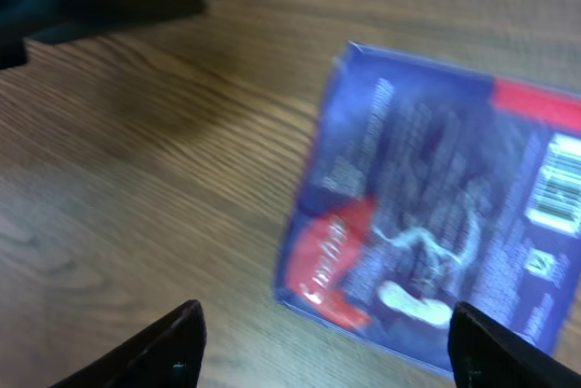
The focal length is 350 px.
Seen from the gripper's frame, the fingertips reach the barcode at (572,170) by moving 90mm to the right, 26mm up and 47mm forward.
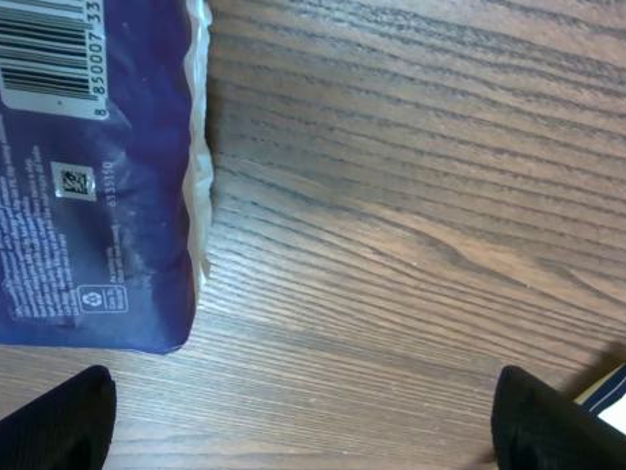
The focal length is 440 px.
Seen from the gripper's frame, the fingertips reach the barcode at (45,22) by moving 41mm to the left, 72mm up and 10mm forward.
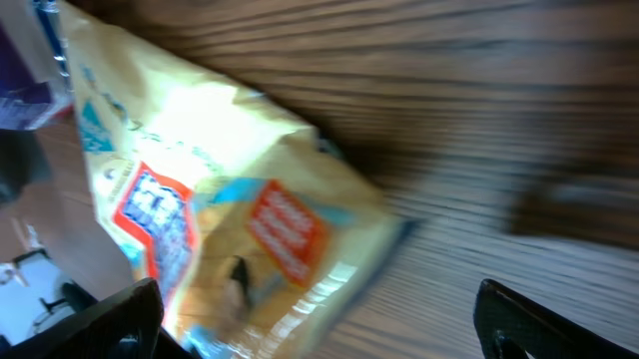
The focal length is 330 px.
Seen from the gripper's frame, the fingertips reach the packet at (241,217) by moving 28mm to the left, 8mm up and 31mm forward.
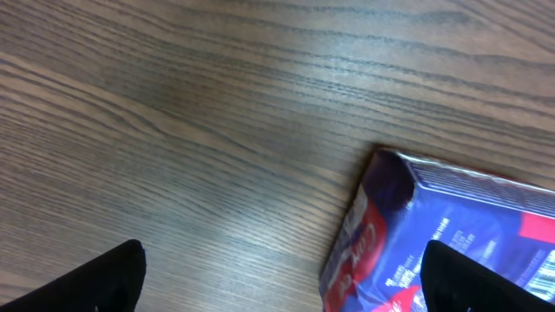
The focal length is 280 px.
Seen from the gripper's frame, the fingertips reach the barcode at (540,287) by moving 146mm to the right, 61mm down and 37mm forward.
